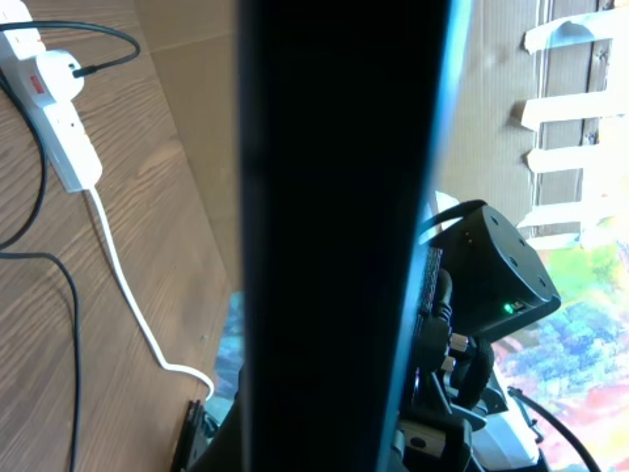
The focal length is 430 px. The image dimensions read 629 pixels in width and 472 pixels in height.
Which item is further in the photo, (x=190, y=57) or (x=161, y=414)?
(x=190, y=57)

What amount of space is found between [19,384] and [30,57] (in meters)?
0.32

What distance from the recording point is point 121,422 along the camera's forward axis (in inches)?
19.97

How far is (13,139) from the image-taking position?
410 mm

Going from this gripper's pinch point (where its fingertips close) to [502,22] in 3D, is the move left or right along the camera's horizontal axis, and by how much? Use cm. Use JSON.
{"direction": "right", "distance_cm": 36.2}

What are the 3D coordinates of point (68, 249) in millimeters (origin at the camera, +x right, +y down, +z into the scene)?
(-282, 16, 467)

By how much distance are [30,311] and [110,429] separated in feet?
0.60

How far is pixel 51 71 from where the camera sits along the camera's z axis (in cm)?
40.8

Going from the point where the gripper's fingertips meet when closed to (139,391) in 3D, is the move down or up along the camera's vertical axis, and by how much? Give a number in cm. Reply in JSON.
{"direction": "down", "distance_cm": 17.9}

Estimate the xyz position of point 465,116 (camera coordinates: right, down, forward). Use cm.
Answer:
(31.1, -24.9, 90.9)

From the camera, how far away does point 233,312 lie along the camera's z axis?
1.04 meters

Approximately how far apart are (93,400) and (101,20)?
56.1 centimetres

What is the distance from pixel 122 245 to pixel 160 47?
0.45 m

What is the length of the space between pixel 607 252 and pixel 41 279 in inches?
47.29

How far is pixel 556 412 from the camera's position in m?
1.38

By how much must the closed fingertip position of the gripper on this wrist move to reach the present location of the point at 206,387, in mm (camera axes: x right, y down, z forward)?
(-198, 253, 698)

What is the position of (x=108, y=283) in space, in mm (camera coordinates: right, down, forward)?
(-269, 62, 533)

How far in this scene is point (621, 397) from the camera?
134.7 cm

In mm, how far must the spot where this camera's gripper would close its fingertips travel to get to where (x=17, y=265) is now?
404

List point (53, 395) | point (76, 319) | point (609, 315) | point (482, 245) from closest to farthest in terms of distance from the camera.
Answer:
point (482, 245) → point (53, 395) → point (76, 319) → point (609, 315)

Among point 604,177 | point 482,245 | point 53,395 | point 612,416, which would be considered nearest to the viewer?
point 482,245

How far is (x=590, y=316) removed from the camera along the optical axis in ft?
3.91

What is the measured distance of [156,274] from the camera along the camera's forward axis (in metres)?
0.67

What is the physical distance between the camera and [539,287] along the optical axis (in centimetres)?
21.9

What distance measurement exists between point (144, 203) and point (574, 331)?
1.17 metres

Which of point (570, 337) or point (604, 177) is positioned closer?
point (604, 177)

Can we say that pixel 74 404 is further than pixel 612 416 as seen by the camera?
No
